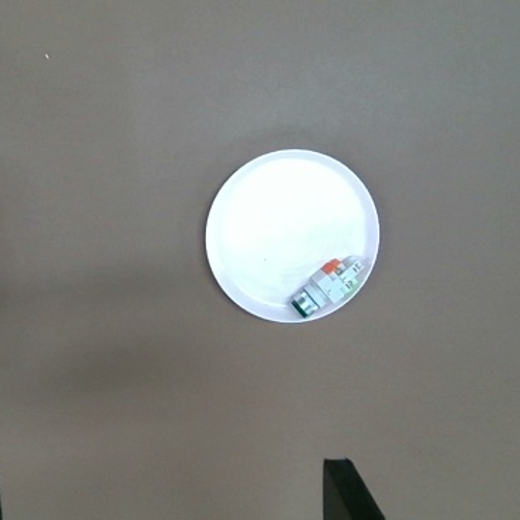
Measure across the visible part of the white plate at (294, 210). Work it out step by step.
Actual size ≈ 18.4 cm
Edge pixels: (292, 149), (292, 321)
Apparent size = 321 − 149 = 172 px
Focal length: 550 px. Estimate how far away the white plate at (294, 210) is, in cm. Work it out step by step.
Depth = focal length × actual size ÷ apparent size = 550 × 18.4 ÷ 172 = 58.8 cm
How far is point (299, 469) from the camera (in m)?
0.64
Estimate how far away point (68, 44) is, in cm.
57.3
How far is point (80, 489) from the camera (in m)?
0.65
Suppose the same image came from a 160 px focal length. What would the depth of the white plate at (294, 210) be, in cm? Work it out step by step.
Depth = focal length × actual size ÷ apparent size = 160 × 18.4 ÷ 172 = 17.1 cm
